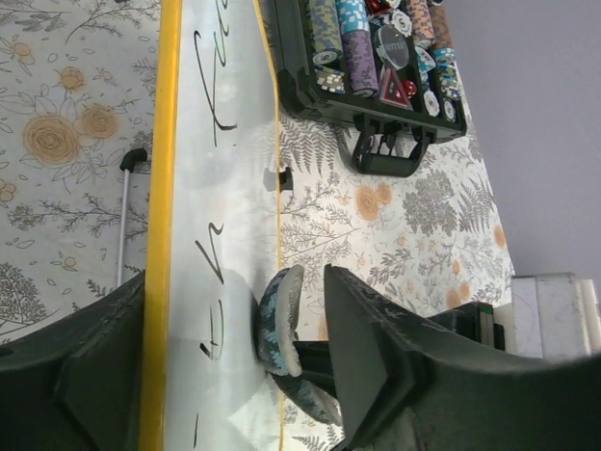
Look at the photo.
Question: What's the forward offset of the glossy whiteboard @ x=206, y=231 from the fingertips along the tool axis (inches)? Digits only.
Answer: 0.6

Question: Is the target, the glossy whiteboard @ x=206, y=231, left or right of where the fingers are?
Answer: left

